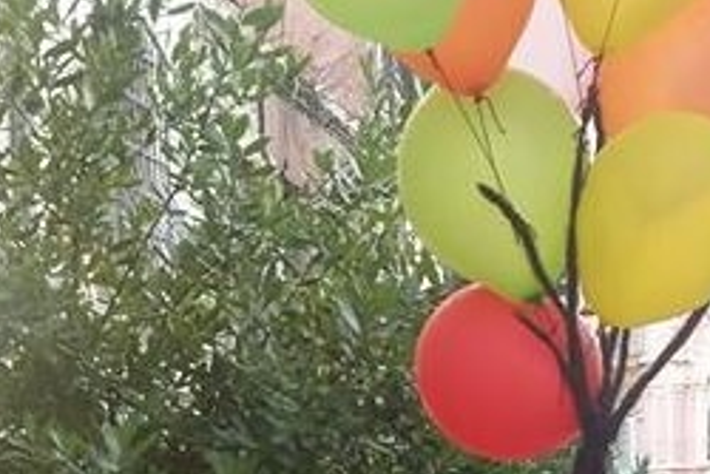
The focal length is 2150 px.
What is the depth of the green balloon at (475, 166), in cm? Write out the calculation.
Edge pixels: (514, 72), (514, 300)
Physical size ≈ 28.0 cm
Size in pixels = 300 − 72 = 228 px
Depth = focal length × physical size ÷ size in pixels = 2150 × 28.0 ÷ 228 = 264.0 cm
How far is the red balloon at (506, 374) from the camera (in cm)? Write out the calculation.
Edge pixels: (490, 290), (490, 462)
Physical size ≈ 21.6 cm
Size in pixels = 462 − 290 = 172 px
Depth = focal length × physical size ÷ size in pixels = 2150 × 21.6 ÷ 172 = 270.0 cm
